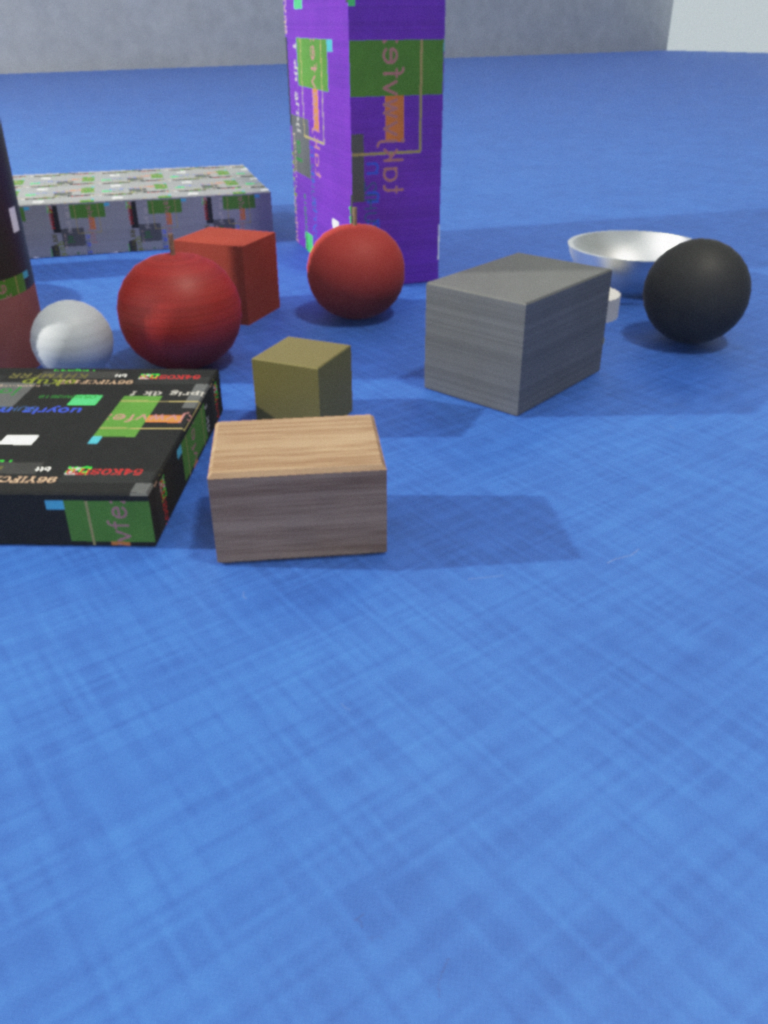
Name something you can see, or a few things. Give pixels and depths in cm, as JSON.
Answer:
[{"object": "cube", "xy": [303, 380], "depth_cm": 36.6}, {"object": "ball", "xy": [697, 291], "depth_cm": 44.7}]

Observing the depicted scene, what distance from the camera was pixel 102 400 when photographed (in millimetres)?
360

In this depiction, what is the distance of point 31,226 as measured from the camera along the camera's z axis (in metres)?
0.654

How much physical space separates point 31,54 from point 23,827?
11.845ft

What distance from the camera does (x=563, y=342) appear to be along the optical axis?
1.331 ft

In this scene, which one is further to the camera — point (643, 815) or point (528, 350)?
point (528, 350)

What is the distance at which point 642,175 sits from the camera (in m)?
1.005

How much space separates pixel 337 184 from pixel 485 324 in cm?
24.8

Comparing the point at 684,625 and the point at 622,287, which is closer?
the point at 684,625

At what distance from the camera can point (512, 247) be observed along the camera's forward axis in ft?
2.266

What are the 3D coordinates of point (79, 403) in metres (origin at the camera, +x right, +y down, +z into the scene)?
(-0.128, -0.046, 0.357)

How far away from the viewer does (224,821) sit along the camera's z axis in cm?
19.7

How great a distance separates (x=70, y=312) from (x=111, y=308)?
0.139 m

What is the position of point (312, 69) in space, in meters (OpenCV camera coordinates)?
(-0.049, -0.305, 0.586)

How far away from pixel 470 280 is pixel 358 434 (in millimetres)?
142

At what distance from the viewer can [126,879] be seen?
18.3cm

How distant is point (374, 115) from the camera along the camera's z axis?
534 millimetres

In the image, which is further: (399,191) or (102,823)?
(399,191)
